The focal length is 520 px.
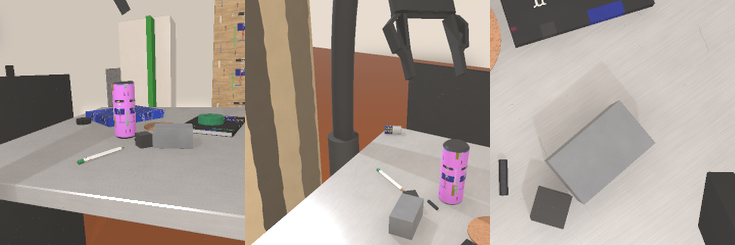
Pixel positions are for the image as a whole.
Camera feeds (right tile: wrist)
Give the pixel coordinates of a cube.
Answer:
[550,207]

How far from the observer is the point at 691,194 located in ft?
1.567

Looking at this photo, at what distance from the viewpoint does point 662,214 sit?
0.471 meters

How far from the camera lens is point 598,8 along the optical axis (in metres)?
0.462

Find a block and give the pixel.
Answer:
(600,152)

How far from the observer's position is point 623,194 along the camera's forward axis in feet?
1.528

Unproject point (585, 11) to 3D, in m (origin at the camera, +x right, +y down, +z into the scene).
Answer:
(-0.024, -0.099, 0.460)

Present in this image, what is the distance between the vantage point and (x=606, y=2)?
1.522ft

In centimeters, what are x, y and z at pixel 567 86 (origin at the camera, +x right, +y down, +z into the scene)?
(-4.0, -3.3, 46.3)

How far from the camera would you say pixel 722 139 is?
48.7 centimetres

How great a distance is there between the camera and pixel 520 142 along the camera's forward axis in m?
0.451

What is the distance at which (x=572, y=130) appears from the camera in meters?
0.461
